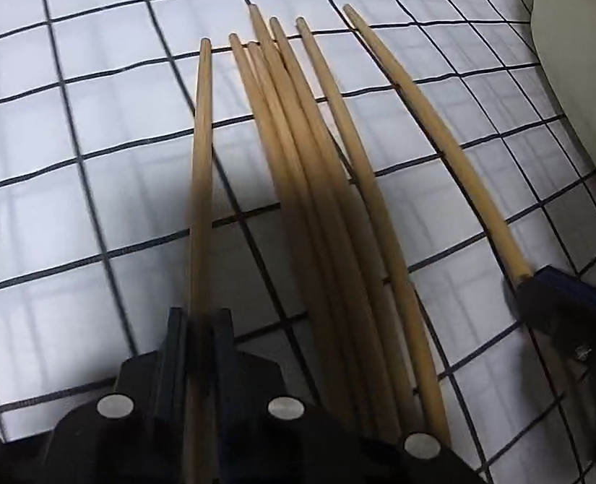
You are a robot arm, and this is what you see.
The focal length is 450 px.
**Let me know the depth of the surface at x=482, y=119. Roughly is fine. Tell me briefly.**
204 millimeters or so.

**Of the surface at x=155, y=401 and the single chopstick at pixel x=202, y=160, which has the smaller depth? Tell me briefly.**
Closer: the surface at x=155, y=401

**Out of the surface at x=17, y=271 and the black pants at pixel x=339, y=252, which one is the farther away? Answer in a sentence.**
This photo doesn't show any black pants.

